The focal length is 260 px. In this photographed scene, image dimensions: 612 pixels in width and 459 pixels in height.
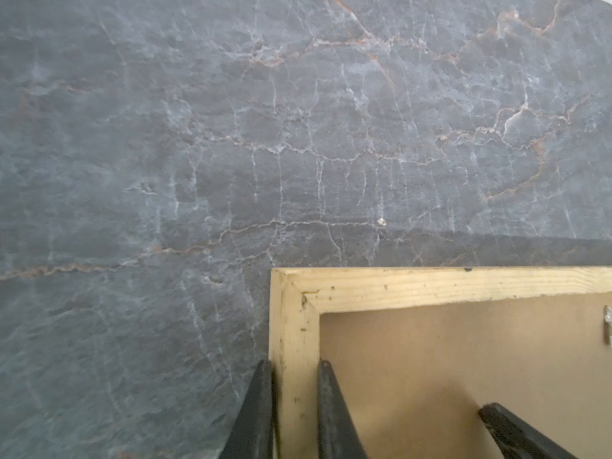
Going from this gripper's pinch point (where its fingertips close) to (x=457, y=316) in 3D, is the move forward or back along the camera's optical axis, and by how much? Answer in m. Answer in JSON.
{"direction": "forward", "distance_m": 0.033}

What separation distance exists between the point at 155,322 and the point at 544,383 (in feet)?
0.649

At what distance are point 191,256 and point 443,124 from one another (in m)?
0.152

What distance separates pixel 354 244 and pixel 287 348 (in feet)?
0.185

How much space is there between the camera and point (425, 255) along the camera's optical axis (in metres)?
0.138

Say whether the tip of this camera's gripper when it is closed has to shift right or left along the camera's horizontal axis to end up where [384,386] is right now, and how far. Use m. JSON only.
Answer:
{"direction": "right", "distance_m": 0.037}

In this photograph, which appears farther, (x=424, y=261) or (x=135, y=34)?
(x=424, y=261)

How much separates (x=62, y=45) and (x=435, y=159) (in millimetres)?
174

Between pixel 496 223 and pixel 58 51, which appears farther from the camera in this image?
pixel 496 223

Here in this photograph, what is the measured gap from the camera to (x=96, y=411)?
82 mm

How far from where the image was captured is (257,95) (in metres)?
0.114

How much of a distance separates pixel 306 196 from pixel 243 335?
0.061m

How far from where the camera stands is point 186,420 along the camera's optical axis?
9.1cm

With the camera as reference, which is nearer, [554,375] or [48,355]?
[48,355]

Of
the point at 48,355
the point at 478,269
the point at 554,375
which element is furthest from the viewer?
the point at 554,375

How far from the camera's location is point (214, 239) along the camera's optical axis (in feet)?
0.331

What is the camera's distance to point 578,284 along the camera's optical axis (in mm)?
151

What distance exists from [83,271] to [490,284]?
170 mm

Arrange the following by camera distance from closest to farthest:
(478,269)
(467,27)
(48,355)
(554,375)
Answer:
1. (48,355)
2. (478,269)
3. (554,375)
4. (467,27)

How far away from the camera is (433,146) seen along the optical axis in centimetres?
14.8

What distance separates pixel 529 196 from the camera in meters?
0.174

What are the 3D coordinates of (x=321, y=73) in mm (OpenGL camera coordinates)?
(7, 72, -127)

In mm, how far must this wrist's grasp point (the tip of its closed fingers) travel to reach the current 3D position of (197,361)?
36

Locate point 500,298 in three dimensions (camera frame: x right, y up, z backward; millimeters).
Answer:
(94, -31, -128)

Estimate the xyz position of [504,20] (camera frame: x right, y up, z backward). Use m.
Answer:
(0.140, 0.139, -0.186)

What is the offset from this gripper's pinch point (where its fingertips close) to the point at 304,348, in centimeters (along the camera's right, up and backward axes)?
(0.4, 1.2, 0.6)

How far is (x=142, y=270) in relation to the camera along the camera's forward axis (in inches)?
3.58
